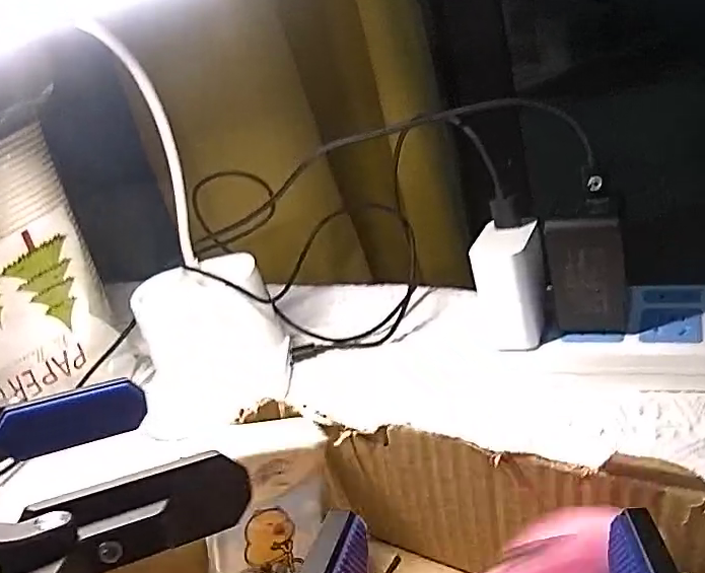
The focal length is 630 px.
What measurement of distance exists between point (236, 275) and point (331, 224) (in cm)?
20.0

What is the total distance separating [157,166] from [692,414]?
0.500m

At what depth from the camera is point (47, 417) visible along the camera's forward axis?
19.2 cm

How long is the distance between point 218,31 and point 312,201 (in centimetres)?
17.4

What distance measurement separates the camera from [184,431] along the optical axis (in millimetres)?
372

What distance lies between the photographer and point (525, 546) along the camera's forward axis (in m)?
0.146

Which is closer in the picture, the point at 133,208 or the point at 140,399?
the point at 140,399

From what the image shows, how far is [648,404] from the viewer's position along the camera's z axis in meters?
0.280

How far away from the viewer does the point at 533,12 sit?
0.632m

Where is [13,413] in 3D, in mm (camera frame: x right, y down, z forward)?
(-114, 37, 182)

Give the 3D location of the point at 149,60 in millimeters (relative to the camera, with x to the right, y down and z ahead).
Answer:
(-183, -197, 503)

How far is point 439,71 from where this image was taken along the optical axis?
21.08 inches

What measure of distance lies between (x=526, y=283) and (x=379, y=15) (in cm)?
28.6

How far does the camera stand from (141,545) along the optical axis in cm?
11.8

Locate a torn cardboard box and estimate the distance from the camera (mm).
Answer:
(476,488), 203 mm

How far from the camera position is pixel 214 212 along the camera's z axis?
556mm

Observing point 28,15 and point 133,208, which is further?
point 133,208

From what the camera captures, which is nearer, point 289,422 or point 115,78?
point 289,422
